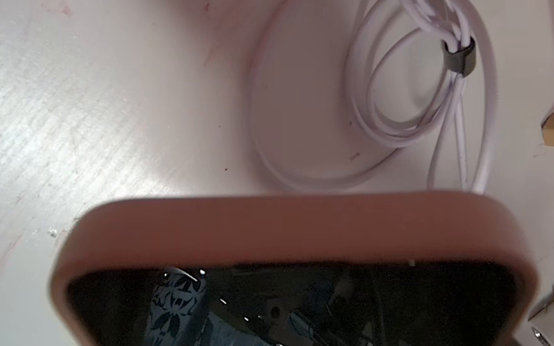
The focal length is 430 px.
- Distance from pixel (444, 84) to pixel (140, 2)? I need it in centimetres. Answer in a sentence.
- The straight-line distance between pixel (140, 2) and pixel (444, 84) is 16.1cm.
- how far is pixel (163, 231) from pixel (507, 67) in real life
I need it in centimetres. Tell me briefly.
- Straight-line distance, pixel (507, 67) to pixel (163, 231): 23.8cm.
- Pixel (546, 135) vs pixel (444, 84): is the first one nearer the camera? Yes or no?
- No
